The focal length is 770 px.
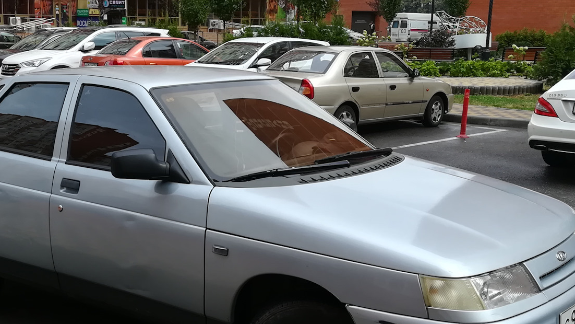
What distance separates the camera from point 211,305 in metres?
3.81

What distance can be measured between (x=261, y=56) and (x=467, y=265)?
12.3 m

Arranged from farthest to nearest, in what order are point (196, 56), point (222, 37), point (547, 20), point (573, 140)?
point (547, 20)
point (222, 37)
point (196, 56)
point (573, 140)

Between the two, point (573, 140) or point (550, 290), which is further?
point (573, 140)

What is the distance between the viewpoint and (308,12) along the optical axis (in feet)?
85.6

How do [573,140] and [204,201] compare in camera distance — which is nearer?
[204,201]

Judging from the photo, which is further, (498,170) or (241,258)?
(498,170)

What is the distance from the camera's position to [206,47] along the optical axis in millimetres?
24495

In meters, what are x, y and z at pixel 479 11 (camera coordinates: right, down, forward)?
(12.23, -9.60, 51.04)

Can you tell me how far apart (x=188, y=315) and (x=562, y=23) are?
17605mm

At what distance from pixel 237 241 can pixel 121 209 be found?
0.78 metres

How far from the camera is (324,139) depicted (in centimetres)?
466

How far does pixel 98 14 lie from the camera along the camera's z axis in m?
51.5

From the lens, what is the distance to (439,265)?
127 inches

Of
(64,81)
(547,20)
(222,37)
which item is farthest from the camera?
(547,20)

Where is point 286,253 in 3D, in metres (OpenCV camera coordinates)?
(-0.01, 0.41, 3.49)

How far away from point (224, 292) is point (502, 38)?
40.1 m

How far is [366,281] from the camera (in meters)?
3.30

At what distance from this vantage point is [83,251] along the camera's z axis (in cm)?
426

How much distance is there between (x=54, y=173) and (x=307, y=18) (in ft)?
73.8

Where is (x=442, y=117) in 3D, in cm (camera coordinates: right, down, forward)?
(307, -88, 1571)

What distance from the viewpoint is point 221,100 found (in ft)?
14.8

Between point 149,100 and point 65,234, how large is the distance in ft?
2.99
